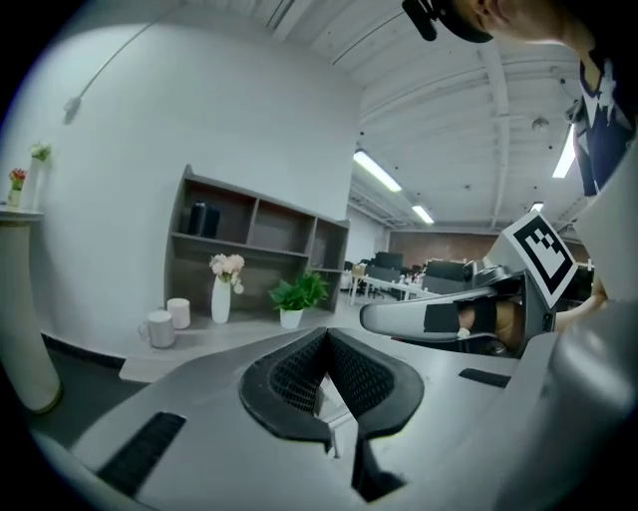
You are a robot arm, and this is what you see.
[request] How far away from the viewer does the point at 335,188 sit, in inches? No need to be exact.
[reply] 40 in
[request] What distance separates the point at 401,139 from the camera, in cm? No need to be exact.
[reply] 173 cm
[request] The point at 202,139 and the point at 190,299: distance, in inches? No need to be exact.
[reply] 31 in
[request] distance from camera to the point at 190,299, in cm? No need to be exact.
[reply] 56 cm
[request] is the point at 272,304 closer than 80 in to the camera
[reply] Yes
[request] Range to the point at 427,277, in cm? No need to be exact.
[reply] 219 cm
